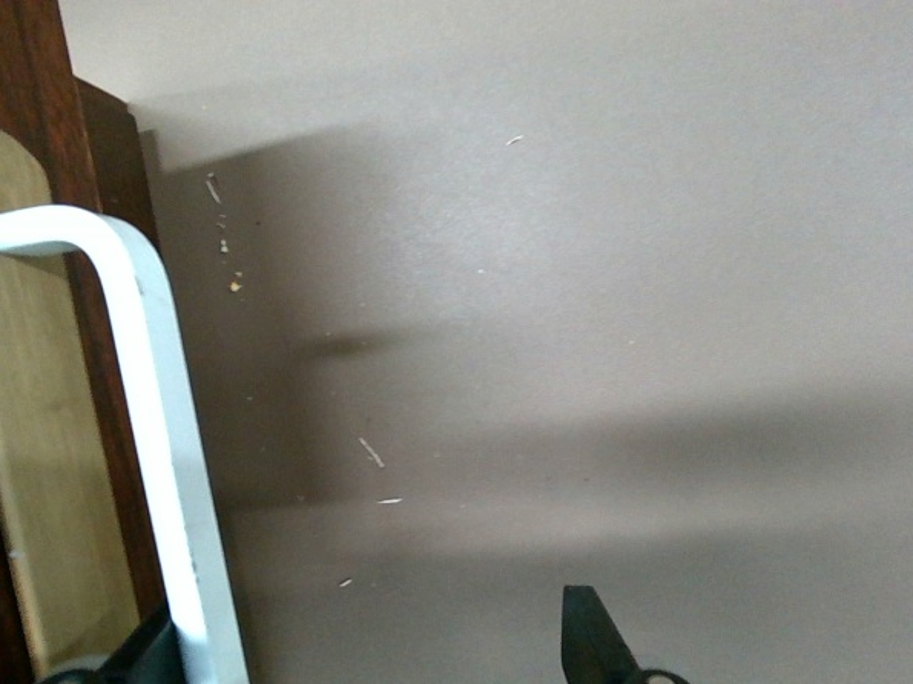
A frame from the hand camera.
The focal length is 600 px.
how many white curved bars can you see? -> there's just one.
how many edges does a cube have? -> twelve
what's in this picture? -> a plain greyish surface with small bits of debris scattered on it, a white curved bar and some dark wood on the left, and black gripper tips at the bottom edge.
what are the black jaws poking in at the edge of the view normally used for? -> gripping and picking things up
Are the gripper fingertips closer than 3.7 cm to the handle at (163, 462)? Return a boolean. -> false
